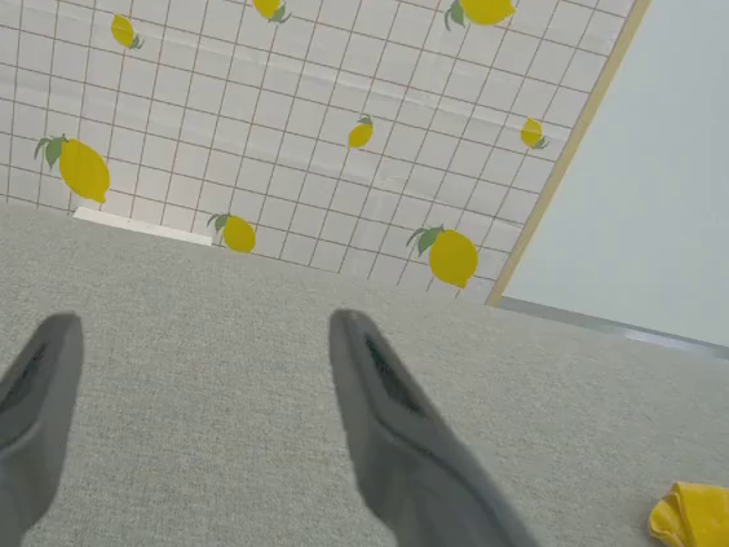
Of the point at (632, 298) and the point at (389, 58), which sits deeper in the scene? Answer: point at (632, 298)
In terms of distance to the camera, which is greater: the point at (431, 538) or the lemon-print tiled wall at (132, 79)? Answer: lemon-print tiled wall at (132, 79)
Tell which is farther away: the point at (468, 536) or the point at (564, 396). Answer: point at (564, 396)
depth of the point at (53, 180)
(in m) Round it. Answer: 0.88
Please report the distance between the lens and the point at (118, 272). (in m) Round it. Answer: 0.37
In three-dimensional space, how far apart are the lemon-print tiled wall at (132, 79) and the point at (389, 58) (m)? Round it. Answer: 0.35
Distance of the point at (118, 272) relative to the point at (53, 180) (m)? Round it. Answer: 0.61
